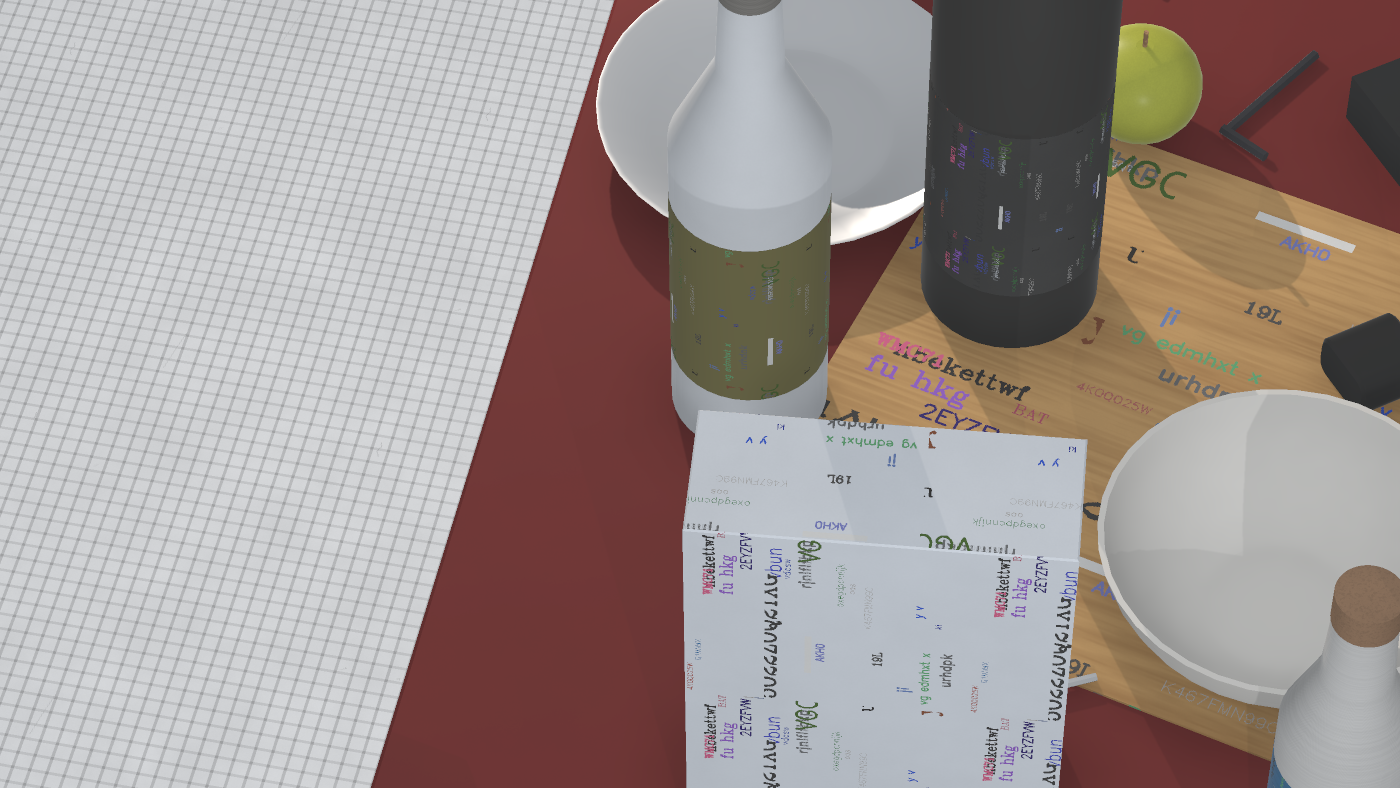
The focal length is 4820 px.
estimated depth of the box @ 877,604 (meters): 2.05
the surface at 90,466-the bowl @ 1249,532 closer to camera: bowl @ 1249,532
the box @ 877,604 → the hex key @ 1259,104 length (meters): 0.52
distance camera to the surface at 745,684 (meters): 2.11
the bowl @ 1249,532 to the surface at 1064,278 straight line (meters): 0.16
